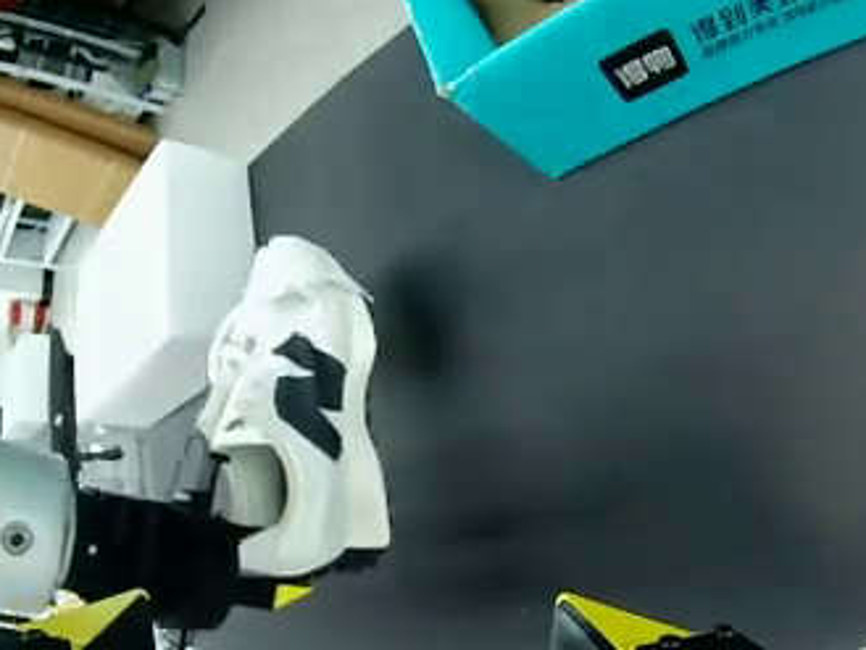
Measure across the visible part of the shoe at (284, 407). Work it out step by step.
True size ~ 13.0 cm
Edge pixels: (200, 414), (368, 401)
Apparent size = sqrt((368 - 200)**2 + (414 - 401)**2) = 169 px
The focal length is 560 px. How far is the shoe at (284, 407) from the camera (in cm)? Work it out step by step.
Distance from the camera = focal length * true size / apparent size = 560 * 13.0 / 169 = 43.1 cm
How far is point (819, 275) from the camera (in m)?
0.27
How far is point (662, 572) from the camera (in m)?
0.35
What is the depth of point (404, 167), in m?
0.55
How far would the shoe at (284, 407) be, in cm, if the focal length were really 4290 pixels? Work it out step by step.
Distance from the camera = focal length * true size / apparent size = 4290 * 13.0 / 169 = 330.0 cm
